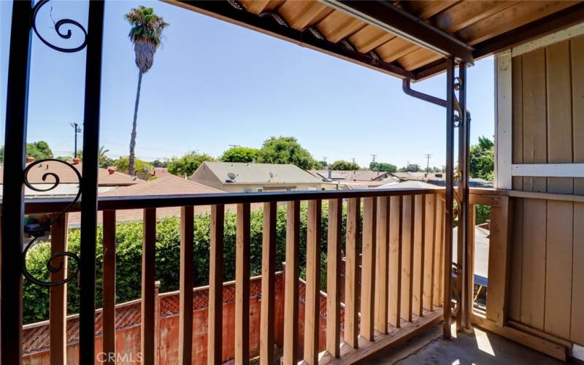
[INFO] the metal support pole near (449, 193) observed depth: 2.6 m
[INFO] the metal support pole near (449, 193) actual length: 2.2 m
